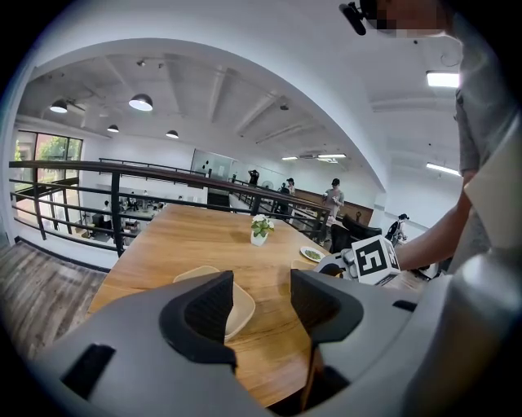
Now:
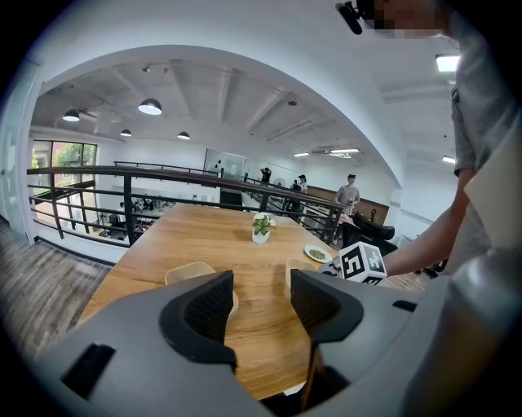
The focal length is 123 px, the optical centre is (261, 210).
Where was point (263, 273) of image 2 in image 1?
[268, 274]
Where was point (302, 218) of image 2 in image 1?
[290, 220]
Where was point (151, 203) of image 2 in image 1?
[135, 203]
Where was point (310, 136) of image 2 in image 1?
[298, 140]
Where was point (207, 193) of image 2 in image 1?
[194, 194]
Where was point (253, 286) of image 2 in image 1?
[260, 287]
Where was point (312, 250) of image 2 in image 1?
[307, 251]
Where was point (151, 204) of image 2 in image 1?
[135, 204]
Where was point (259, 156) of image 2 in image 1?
[247, 159]
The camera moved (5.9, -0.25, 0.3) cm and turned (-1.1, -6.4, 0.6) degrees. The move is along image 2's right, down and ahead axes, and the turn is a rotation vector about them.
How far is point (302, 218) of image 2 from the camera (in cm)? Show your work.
Same point in image 1: (290, 220)
Lens distortion: small
Without the rotation = (290, 220) rotated by (1.1, 6.4, -0.6) degrees = (305, 218)
Parallax in x = 305 − 302 = 3 px, too small to triangulate
Depth by eye ≈ 277.8 cm
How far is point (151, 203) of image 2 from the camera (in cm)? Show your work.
Same point in image 1: (135, 203)
Lens distortion: too large to triangulate
Depth by eye ≈ 363.0 cm
